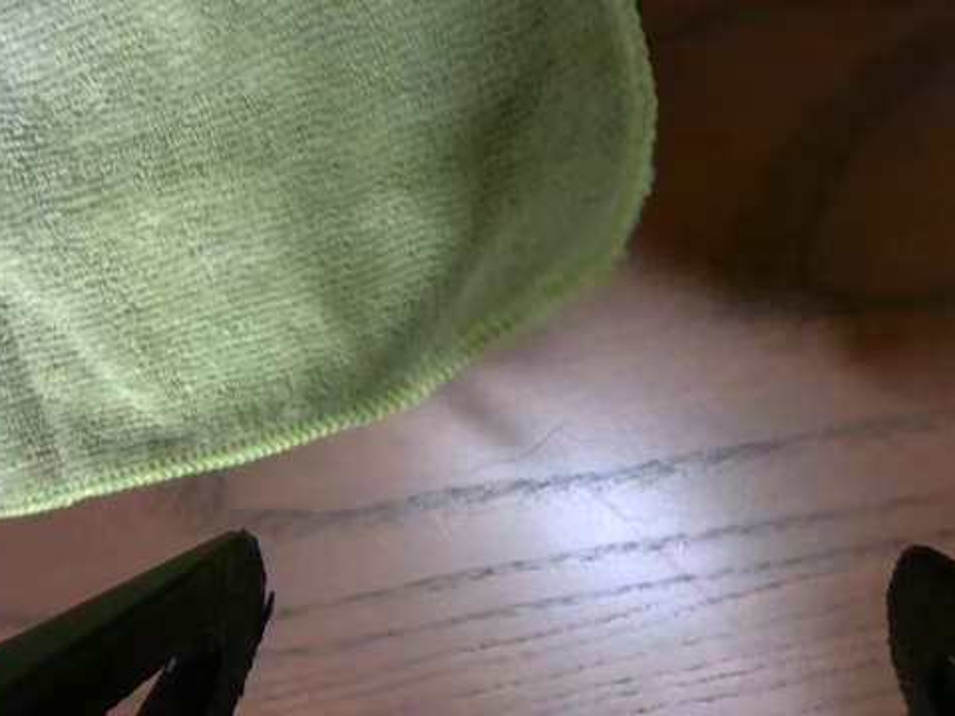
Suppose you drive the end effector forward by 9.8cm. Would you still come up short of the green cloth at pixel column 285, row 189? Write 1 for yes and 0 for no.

0

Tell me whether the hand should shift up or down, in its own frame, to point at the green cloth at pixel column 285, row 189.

up

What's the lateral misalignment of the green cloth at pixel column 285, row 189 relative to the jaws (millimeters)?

56mm to the left

